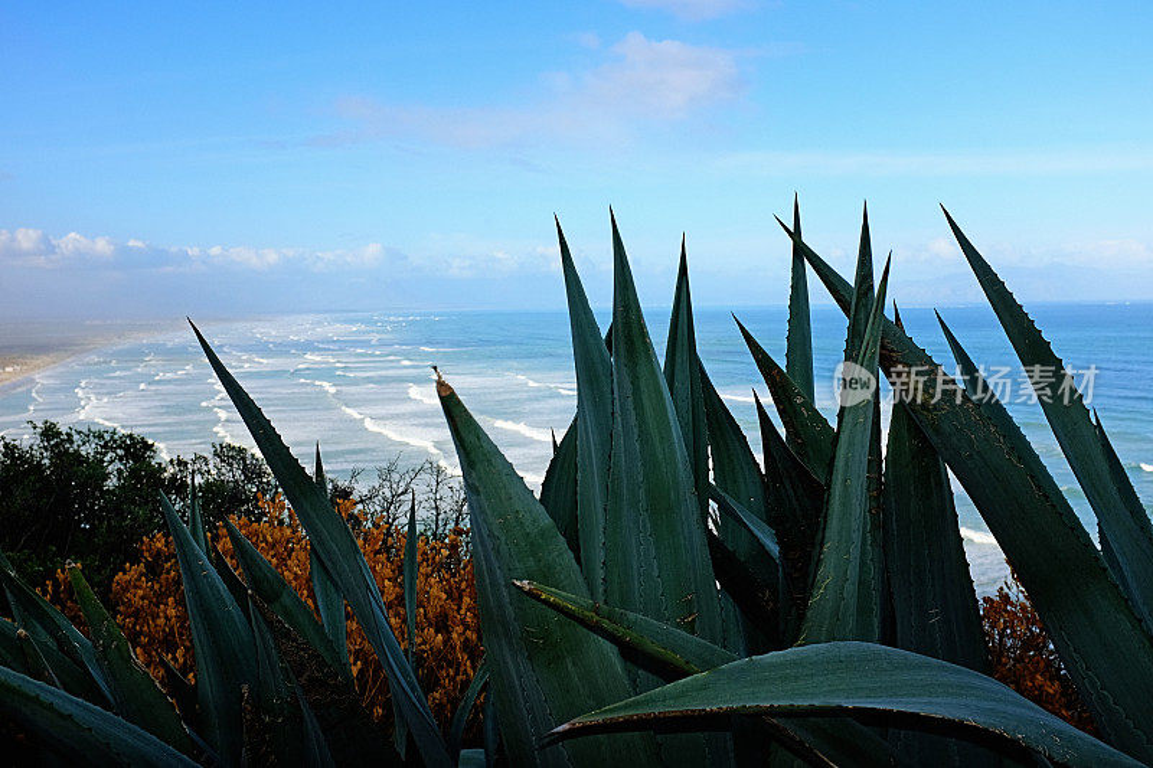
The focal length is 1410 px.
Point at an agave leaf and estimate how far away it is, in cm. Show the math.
Position in the image: (652, 484)
Edges: (614, 219), (672, 623)
Apparent size = √((672 − 614)² + (623 − 219)²) = 408 px
Real size ≈ 75.0 cm
Distance from the camera = focal length × real size / apparent size = 1410 × 75.0 / 408 = 259.2 cm
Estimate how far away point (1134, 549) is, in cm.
280.2
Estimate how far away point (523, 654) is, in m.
2.479
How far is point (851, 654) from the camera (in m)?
2.269
